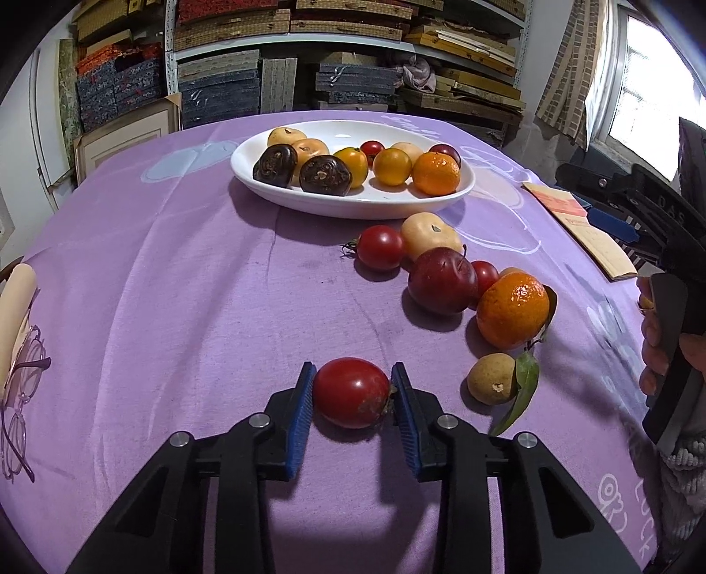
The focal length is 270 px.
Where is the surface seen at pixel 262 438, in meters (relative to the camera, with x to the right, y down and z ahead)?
(-0.027, 0.041, 0.070)

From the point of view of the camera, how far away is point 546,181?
1.217 m

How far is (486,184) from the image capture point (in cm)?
32.4

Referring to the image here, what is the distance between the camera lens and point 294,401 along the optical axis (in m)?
0.091

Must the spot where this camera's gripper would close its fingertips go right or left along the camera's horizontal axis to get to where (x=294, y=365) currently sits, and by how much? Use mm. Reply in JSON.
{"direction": "left", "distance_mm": 30}

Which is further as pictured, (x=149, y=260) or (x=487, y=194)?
(x=487, y=194)

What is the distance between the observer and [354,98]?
1060mm

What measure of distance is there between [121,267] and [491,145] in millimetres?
1789

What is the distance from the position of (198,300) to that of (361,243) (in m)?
0.111

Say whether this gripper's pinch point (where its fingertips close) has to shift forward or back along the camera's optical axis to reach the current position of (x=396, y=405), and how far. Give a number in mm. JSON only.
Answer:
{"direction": "back", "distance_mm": 27}

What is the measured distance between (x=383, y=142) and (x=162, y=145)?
0.460m

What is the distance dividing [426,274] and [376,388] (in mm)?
70

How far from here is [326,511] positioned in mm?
89

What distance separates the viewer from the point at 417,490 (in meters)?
0.097

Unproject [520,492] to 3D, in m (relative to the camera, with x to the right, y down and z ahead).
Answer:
(0.043, 0.050, 0.047)

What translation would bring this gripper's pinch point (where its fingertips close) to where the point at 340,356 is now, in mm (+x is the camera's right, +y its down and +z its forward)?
(-7, -6, 9)

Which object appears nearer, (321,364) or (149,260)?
(321,364)

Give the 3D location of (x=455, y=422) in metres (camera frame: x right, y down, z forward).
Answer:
(0.031, 0.038, 0.074)

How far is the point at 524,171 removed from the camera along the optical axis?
1.357ft

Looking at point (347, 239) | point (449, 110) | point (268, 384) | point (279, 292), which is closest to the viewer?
point (268, 384)

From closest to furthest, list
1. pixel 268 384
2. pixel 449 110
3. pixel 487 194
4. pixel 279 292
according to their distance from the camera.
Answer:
1. pixel 268 384
2. pixel 279 292
3. pixel 487 194
4. pixel 449 110

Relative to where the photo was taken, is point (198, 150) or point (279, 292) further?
point (198, 150)

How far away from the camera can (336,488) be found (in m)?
0.096

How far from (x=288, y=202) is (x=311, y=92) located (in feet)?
4.375

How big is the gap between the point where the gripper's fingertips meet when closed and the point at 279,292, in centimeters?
6.9

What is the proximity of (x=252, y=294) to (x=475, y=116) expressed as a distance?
1.630 m

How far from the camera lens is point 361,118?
1.693ft
